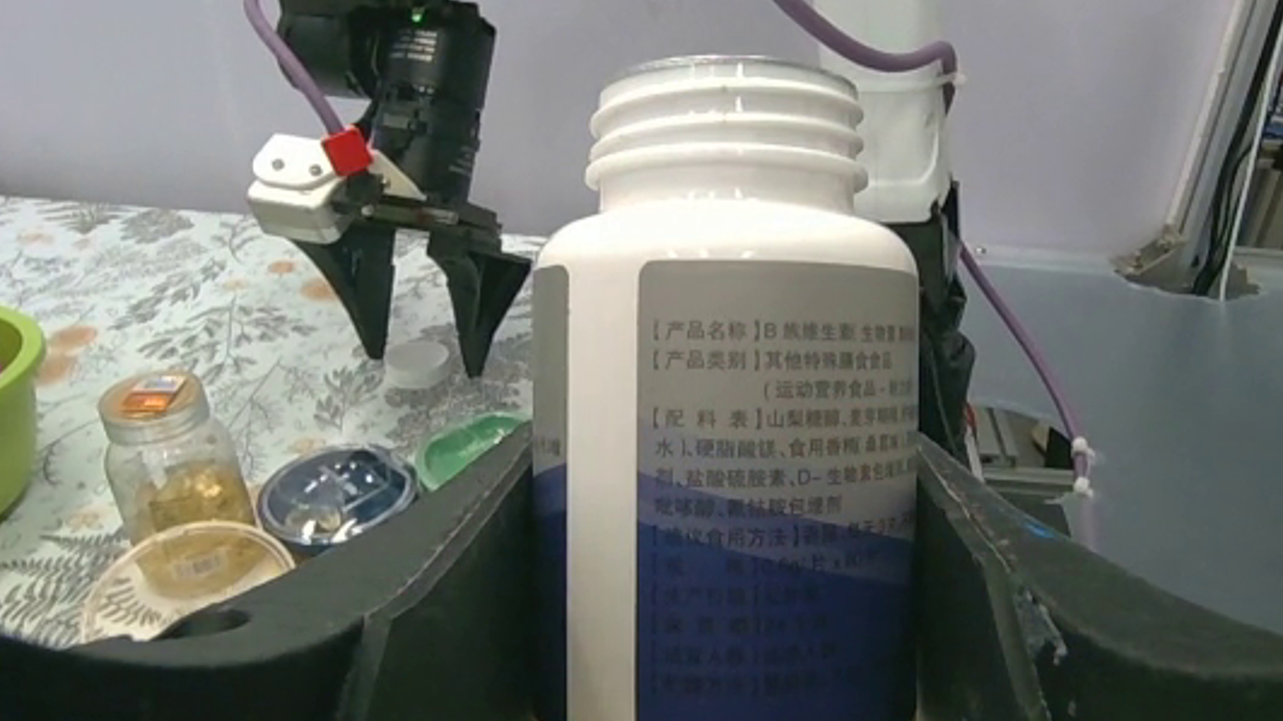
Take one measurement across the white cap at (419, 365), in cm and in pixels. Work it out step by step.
True size: about 4.0 cm
Edge pixels: (384, 365), (449, 365)
Apparent size = 449 - 384 = 65 px
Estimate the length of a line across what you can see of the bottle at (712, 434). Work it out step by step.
True size: about 4.5 cm
Edge pixels: (534, 434), (912, 434)
Apparent size = 912 - 534 = 378 px
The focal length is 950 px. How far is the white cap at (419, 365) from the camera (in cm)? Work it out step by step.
Distance = focal length * true size / apparent size = 950 * 4.0 / 65 = 58.5 cm
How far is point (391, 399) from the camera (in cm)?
56.7
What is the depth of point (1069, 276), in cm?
76.2
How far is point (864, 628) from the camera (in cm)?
10.7
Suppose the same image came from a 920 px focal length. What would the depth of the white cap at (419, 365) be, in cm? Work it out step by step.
Distance = focal length * true size / apparent size = 920 * 4.0 / 65 = 56.6 cm
